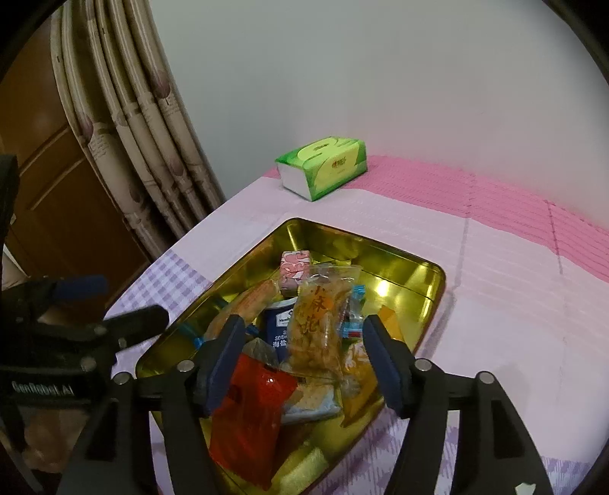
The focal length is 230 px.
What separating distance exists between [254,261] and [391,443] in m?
0.209

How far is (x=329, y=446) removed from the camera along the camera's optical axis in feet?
0.430

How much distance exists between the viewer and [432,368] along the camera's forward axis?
70 millimetres

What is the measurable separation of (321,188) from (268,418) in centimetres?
32.2

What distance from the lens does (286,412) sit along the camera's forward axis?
0.144 m

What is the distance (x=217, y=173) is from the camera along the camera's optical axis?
0.907 meters

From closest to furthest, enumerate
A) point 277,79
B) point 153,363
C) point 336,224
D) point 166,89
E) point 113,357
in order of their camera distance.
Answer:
1. point 113,357
2. point 153,363
3. point 336,224
4. point 277,79
5. point 166,89

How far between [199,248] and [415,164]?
0.415 m

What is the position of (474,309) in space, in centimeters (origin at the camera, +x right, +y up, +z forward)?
(16.0, -4.8, 17.4)

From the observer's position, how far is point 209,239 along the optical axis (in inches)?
14.30

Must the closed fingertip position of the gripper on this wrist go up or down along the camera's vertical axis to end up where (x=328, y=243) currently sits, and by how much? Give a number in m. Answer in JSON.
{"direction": "up", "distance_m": 0.053}

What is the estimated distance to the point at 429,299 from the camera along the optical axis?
0.192 meters

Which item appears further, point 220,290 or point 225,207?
point 225,207

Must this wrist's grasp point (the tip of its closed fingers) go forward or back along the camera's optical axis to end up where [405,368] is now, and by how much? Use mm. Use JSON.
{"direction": "back", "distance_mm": 56}

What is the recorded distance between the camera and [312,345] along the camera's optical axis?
0.524 ft

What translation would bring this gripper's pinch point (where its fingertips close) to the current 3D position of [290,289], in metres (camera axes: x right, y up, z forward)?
(-0.014, 0.006, 0.098)

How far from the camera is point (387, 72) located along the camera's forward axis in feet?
0.966

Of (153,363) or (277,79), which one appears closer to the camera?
(153,363)

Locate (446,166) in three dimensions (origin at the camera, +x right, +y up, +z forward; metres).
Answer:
(0.266, 0.172, 0.355)

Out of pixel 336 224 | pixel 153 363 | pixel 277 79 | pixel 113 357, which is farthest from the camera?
pixel 277 79

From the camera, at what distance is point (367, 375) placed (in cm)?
13.0

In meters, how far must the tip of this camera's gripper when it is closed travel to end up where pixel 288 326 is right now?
0.054

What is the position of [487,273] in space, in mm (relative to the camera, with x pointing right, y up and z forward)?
(196, -16, 194)

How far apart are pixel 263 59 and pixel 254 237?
0.446m

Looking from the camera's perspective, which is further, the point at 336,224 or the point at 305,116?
the point at 305,116

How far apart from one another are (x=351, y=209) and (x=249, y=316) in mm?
216

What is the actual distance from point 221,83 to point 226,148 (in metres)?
0.256
